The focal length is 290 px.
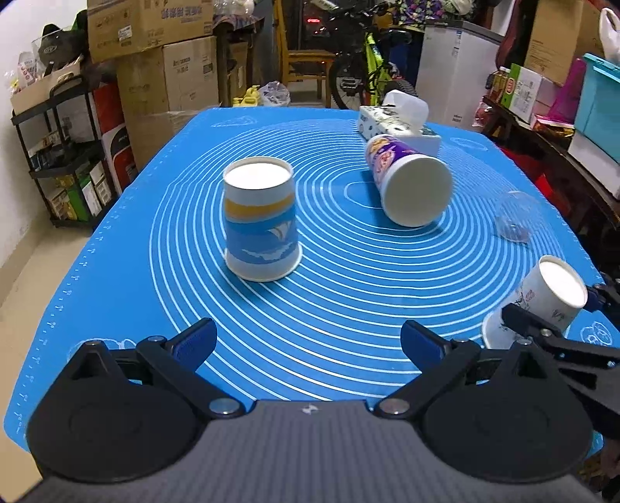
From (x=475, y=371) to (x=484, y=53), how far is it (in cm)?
161.1

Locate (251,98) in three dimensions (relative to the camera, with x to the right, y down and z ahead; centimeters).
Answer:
(-32.3, -84.3, 140.0)

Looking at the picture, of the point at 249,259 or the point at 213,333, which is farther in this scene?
the point at 249,259

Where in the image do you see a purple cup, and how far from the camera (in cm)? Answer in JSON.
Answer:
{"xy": [407, 182], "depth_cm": 26.6}

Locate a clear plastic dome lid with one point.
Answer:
(517, 217)

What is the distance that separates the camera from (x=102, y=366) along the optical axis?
0.07 metres

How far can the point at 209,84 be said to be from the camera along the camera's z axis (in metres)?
1.03

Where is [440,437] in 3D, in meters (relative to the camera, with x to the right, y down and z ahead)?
(0.026, 0.037, 0.045)

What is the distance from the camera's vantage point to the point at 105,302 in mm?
208

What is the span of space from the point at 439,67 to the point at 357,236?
1630 mm

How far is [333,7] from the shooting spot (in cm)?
105.0

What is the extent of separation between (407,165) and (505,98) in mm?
1137

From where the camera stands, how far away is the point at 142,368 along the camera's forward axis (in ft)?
0.26

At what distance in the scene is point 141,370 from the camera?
0.262ft

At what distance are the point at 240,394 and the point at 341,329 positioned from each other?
88 mm

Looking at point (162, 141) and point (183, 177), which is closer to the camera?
point (183, 177)

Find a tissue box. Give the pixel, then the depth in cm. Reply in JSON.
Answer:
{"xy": [399, 124], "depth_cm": 38.9}

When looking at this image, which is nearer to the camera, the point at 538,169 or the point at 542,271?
the point at 542,271

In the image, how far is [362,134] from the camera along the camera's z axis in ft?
1.54

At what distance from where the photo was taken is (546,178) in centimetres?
70.0
